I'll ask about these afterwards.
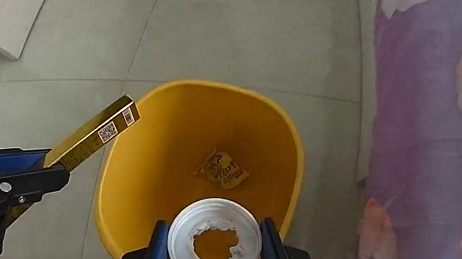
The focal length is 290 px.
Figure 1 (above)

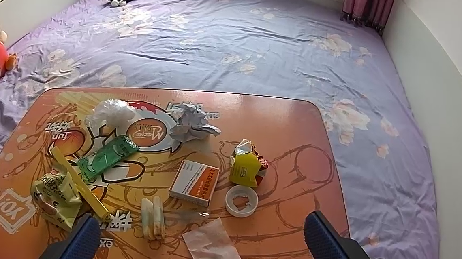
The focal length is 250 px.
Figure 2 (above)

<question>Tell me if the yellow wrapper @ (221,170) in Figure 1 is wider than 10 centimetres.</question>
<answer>nope</answer>
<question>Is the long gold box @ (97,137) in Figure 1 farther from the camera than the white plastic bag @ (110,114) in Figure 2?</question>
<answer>nope</answer>
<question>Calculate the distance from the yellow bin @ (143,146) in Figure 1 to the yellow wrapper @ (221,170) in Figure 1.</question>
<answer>16 centimetres</answer>
